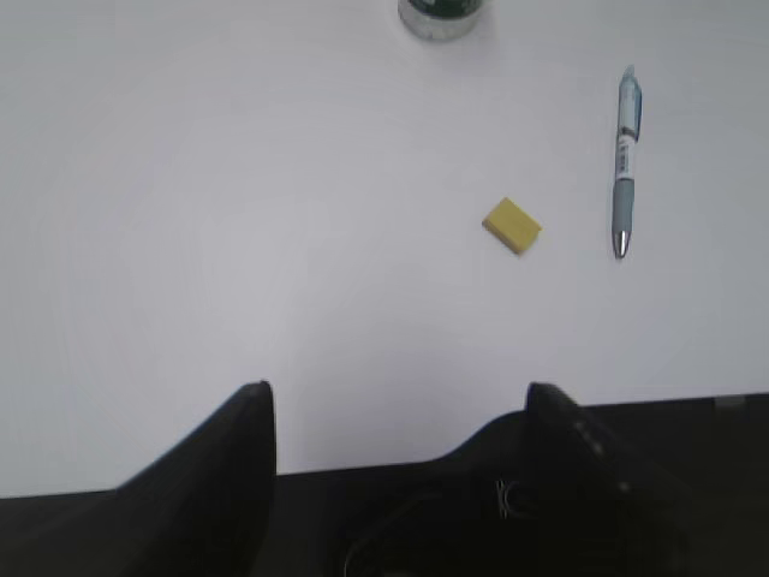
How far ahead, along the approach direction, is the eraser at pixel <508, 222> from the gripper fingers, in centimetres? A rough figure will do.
26 cm.
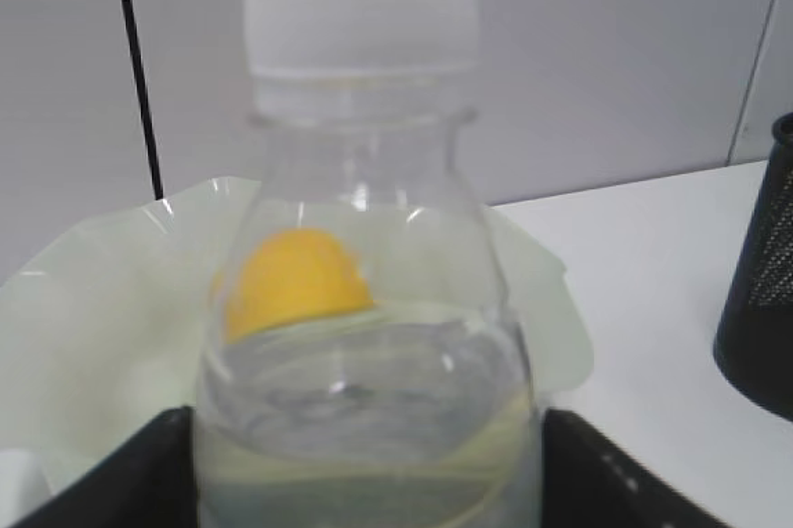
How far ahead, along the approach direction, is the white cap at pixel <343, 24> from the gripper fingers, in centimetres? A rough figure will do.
26 cm.
